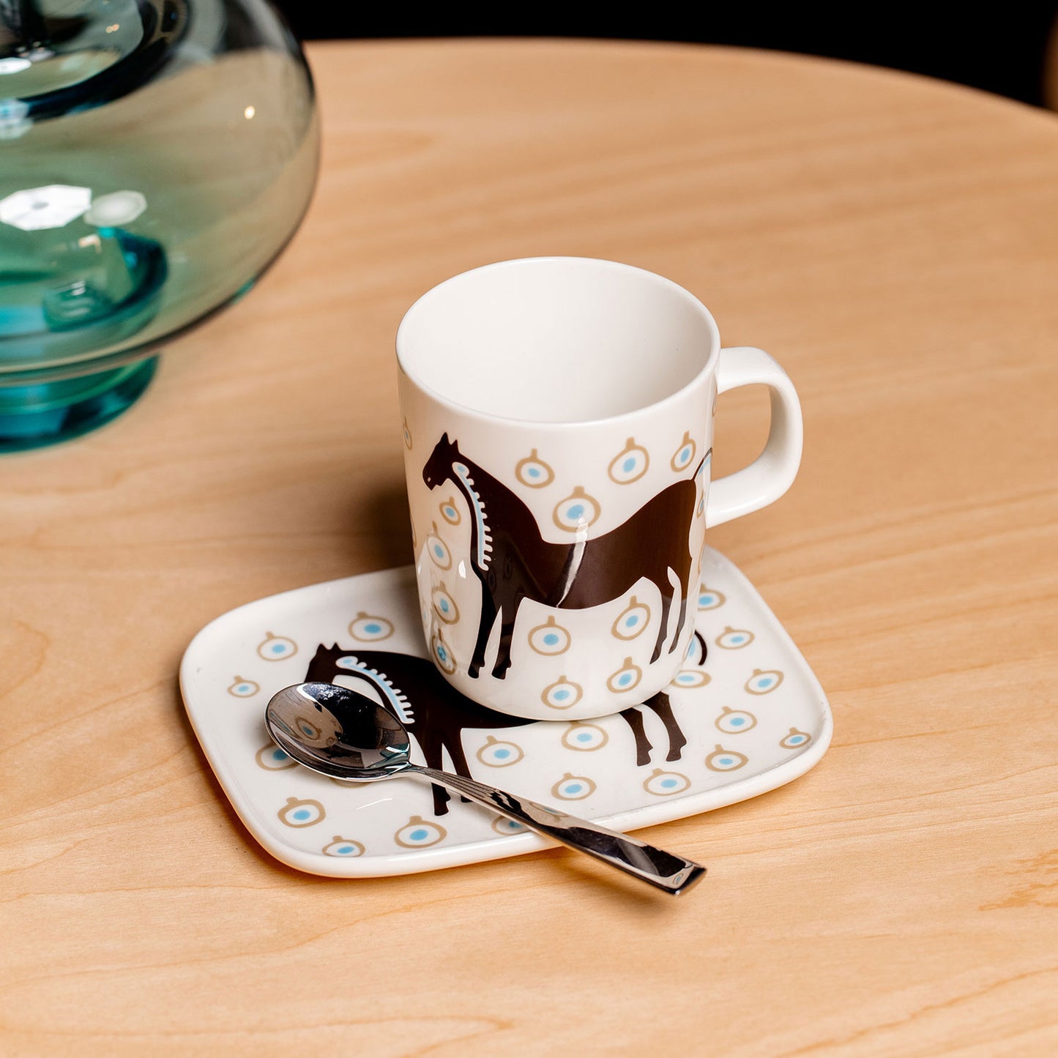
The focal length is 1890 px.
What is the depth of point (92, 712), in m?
0.50
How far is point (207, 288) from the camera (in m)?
0.57
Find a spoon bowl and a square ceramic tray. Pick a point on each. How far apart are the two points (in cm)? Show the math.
Spoon bowl: pixel (337, 732), depth ≈ 47.4 cm
Square ceramic tray: pixel (534, 760), depth ≈ 47.6 cm
Gap in the image plane ≈ 5.0 cm
Depth gap = 47.6 − 47.4 = 0.2 cm
Total distance = √(gap in the image plane² + depth gap²) = √(5.0² + 0.2²) = 5.0 cm
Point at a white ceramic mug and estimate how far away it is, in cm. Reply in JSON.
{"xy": [572, 476], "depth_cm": 44.1}
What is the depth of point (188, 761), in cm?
48.6
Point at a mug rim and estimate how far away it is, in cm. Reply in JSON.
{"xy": [570, 423], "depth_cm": 43.4}
